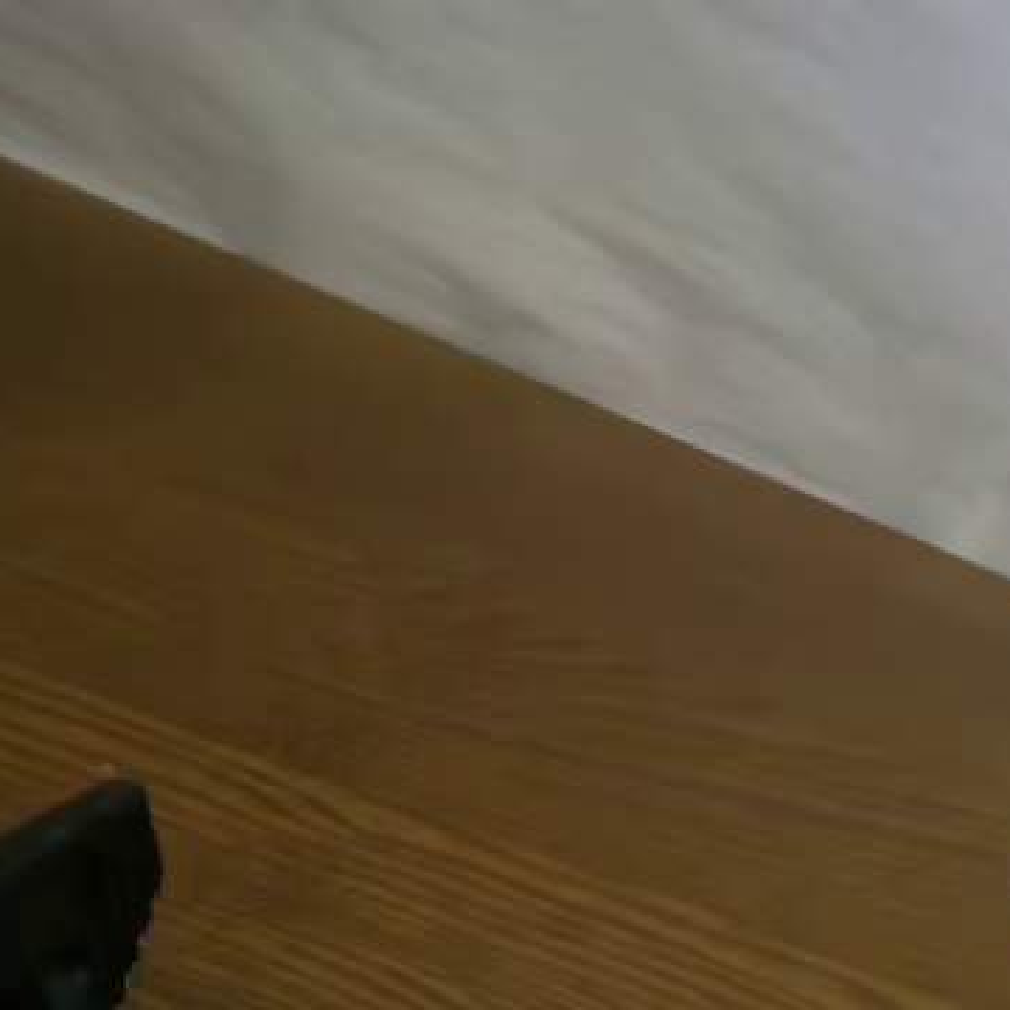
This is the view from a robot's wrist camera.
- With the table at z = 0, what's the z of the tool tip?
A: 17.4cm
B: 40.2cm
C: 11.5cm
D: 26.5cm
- A
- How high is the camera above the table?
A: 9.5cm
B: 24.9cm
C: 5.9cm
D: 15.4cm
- B
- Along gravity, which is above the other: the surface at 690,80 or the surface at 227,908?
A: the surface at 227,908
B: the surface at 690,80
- B
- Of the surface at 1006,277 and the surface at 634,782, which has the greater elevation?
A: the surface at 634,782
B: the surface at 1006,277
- B
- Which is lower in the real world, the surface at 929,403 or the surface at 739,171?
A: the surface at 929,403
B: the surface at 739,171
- A
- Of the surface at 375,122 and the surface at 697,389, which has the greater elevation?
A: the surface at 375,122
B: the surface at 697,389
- A
